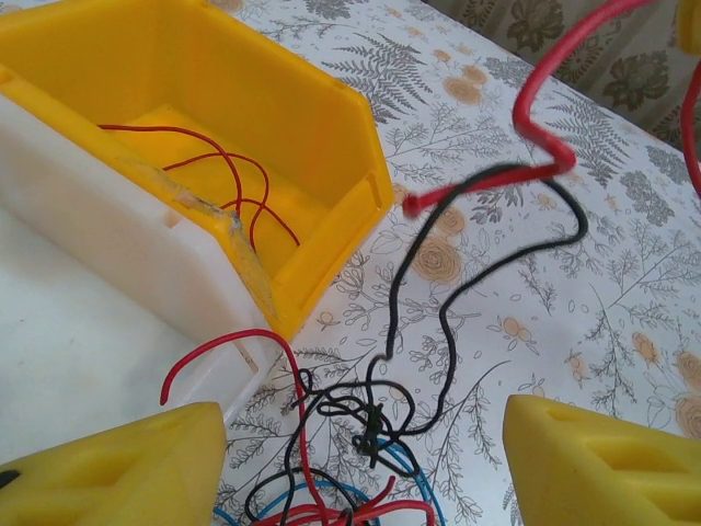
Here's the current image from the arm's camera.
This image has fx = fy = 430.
What is the white container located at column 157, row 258's position relative to the fingertips, in the tool frame? Answer in mm. Return JSON. Positive means right and down and forward.

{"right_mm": -77, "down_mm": -3, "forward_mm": 77}

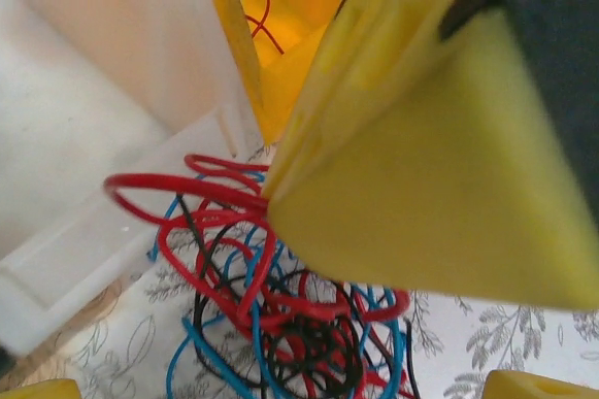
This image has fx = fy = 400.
What is the white container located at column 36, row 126's position relative to the fingertips, in the tool frame? Answer in mm. Return JSON. Count right and down and forward as positive.

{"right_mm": -112, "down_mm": -42, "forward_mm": 121}

